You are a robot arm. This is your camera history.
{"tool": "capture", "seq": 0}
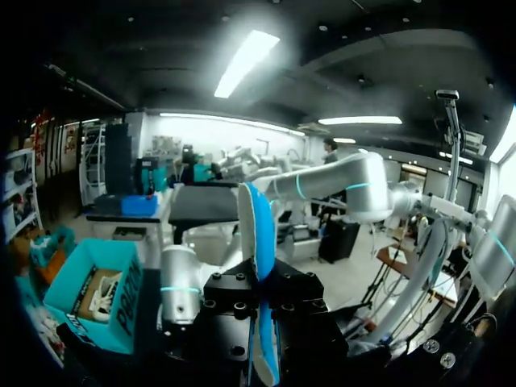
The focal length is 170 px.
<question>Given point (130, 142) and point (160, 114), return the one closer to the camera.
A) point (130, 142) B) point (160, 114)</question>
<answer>A</answer>
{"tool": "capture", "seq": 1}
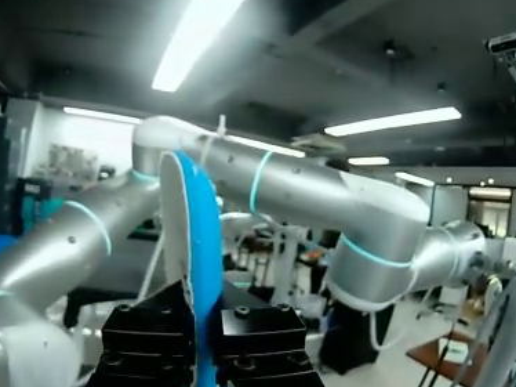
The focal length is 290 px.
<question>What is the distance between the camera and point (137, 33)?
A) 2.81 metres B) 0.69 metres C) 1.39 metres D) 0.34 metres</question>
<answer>A</answer>
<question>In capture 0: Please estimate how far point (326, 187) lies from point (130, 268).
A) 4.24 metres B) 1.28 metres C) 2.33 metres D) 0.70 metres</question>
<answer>D</answer>
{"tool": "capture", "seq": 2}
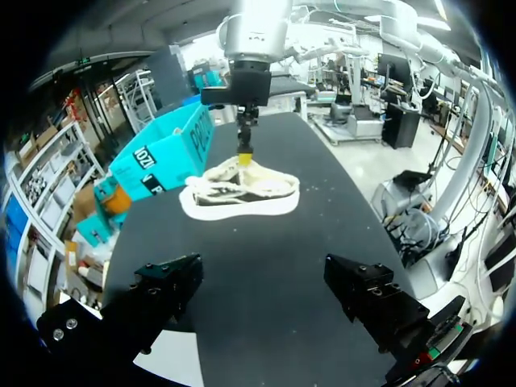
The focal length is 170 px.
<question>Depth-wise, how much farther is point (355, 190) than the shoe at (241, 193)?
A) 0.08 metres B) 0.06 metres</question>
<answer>B</answer>
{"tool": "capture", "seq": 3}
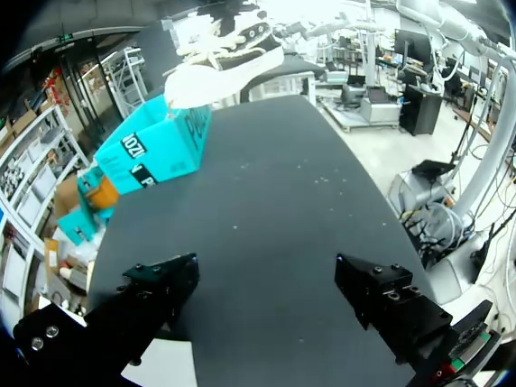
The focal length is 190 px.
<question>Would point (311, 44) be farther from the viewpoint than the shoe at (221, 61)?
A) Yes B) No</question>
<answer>A</answer>
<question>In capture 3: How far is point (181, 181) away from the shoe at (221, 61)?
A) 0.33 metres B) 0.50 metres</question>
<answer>A</answer>
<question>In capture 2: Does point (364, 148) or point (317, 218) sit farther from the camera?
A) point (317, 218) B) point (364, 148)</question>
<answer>B</answer>
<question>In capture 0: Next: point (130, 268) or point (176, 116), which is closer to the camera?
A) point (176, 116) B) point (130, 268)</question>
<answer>B</answer>
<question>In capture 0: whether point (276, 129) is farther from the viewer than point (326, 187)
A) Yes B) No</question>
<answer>A</answer>
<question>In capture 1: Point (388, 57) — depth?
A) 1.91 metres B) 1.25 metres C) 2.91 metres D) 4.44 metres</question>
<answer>C</answer>
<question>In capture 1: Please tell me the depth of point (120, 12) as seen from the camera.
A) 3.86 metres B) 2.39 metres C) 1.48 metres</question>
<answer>B</answer>
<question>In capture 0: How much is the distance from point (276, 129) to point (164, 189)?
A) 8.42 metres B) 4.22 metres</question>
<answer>B</answer>
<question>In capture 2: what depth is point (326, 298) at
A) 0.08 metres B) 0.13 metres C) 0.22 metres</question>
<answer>C</answer>
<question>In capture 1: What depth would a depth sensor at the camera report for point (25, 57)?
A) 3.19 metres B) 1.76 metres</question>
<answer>A</answer>
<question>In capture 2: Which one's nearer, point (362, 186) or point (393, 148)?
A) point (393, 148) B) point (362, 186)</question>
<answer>B</answer>
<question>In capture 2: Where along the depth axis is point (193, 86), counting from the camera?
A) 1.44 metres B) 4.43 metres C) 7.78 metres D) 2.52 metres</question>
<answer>A</answer>
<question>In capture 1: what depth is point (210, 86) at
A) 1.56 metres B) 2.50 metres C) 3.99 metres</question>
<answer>C</answer>
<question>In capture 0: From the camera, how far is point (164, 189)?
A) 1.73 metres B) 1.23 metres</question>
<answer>A</answer>
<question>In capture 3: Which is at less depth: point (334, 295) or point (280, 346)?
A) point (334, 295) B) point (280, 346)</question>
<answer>B</answer>
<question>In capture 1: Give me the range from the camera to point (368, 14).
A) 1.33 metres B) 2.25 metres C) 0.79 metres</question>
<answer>B</answer>
